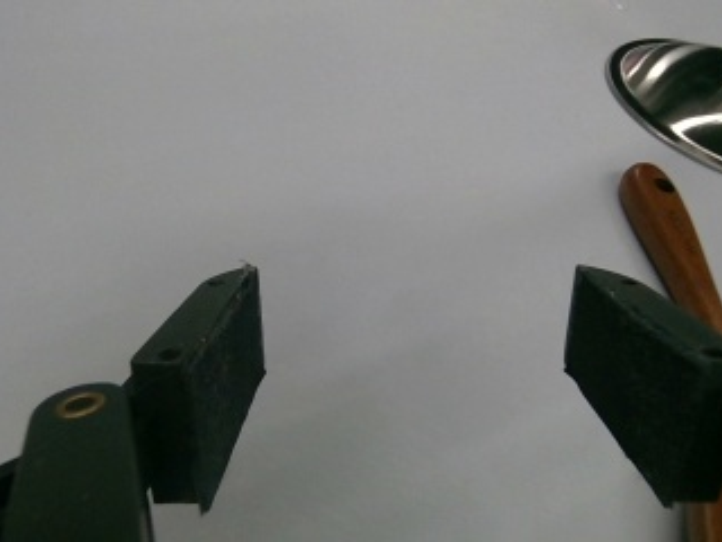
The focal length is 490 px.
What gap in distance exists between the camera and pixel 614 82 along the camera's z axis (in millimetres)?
281

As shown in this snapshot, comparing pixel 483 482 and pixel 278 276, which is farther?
pixel 278 276

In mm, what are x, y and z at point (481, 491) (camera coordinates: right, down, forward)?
(34, 61, 135)

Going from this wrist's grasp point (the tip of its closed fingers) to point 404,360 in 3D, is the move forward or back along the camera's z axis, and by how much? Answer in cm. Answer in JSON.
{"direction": "forward", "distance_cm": 4.5}

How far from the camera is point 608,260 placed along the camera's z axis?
19.6 centimetres

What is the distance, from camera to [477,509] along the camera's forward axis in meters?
0.132

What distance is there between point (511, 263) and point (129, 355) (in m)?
0.137

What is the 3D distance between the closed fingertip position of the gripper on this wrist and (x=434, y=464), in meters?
0.056

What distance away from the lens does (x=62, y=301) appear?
154mm

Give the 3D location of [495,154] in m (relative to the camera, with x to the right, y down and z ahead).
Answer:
(0.063, -0.055, 0.228)

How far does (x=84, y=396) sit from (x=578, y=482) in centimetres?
13.2

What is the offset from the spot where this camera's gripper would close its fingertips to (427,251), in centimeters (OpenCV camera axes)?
(1.4, -1.4, 7.4)

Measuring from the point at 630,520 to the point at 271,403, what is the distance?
107mm

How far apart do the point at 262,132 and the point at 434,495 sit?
6.39 inches

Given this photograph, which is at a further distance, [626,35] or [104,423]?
[626,35]

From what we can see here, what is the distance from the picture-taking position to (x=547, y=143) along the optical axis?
0.787 ft

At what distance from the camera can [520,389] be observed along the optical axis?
0.156 meters

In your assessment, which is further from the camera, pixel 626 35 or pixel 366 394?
pixel 626 35

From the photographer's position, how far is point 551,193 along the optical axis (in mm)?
217

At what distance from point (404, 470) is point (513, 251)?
0.319 feet

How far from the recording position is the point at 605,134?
252 millimetres

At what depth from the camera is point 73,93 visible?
217 mm

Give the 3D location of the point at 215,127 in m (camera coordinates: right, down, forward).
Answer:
(-0.064, -0.063, 0.215)

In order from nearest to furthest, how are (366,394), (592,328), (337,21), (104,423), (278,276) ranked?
(104,423) → (592,328) → (366,394) → (278,276) → (337,21)

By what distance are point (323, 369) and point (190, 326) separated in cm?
7.9

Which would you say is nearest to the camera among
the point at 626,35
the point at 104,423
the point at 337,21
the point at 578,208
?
the point at 104,423

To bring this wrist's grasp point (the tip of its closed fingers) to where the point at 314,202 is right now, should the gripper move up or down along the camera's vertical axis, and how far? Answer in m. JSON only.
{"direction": "up", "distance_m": 0.034}
